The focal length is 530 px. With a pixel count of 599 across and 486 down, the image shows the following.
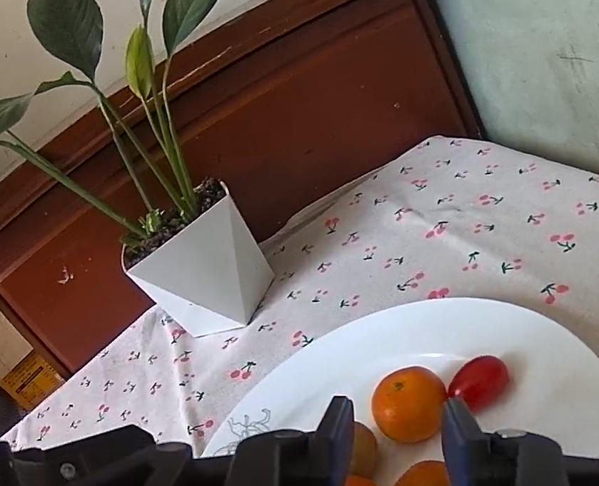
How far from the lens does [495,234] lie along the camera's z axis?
30.3 cm

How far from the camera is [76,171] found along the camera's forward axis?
389 millimetres

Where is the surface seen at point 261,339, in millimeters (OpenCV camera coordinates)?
(-26, 63, 349)

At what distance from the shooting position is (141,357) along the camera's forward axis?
16.57 inches

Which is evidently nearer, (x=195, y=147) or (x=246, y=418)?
(x=246, y=418)

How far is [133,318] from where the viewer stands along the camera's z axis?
454 millimetres

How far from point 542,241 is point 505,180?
8.3cm

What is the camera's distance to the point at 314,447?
9.8cm

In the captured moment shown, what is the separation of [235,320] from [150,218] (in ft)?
0.308

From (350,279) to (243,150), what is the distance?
14.8 centimetres

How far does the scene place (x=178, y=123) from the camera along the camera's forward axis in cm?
40.4

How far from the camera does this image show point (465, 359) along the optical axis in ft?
0.754

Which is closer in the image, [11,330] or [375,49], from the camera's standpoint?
[375,49]

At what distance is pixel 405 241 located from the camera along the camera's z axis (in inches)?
13.92

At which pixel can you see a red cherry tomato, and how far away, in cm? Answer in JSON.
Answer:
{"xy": [480, 376], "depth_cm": 20.1}

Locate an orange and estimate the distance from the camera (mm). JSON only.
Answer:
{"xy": [408, 403], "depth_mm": 203}

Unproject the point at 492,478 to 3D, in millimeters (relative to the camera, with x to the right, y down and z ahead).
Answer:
(34, 43, 85)

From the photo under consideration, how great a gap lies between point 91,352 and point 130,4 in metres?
0.529

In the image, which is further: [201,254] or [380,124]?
[380,124]

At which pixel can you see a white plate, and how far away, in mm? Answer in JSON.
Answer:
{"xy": [570, 347], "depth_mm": 193}
